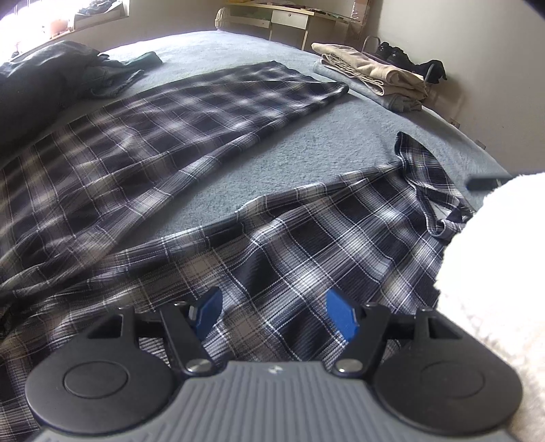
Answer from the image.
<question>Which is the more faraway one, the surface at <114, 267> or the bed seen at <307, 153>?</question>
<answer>The bed seen at <307, 153>.</answer>
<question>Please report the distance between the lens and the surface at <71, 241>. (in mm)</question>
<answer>154 mm.</answer>
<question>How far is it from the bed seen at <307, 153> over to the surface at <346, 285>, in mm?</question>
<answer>165 mm.</answer>
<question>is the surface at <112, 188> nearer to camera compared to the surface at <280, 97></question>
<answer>Yes.</answer>
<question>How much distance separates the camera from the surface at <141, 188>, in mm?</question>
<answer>207 mm.</answer>
